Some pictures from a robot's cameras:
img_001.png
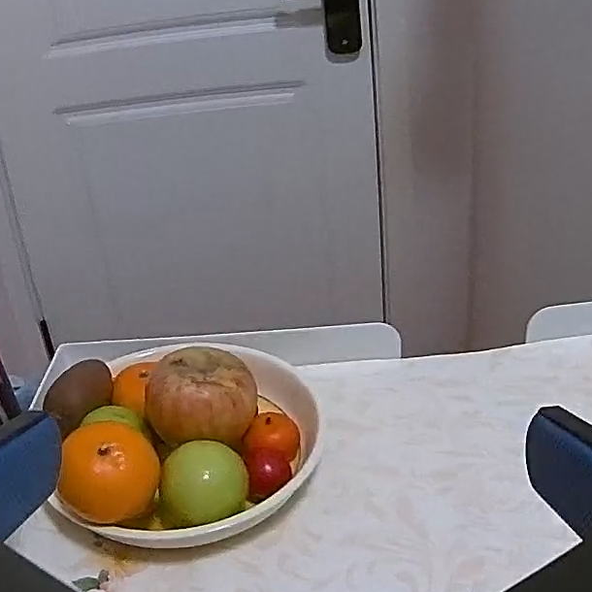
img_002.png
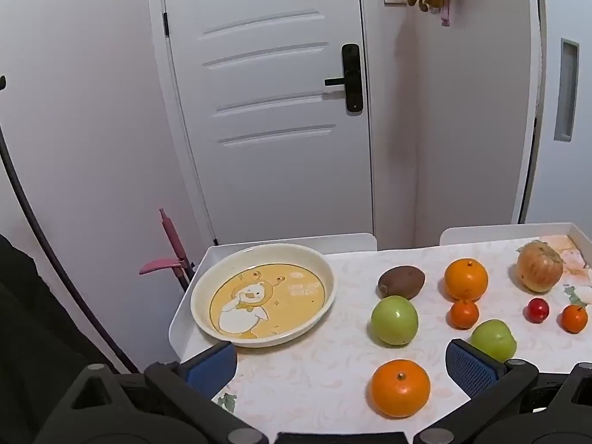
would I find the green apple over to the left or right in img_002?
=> right
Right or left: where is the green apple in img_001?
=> left
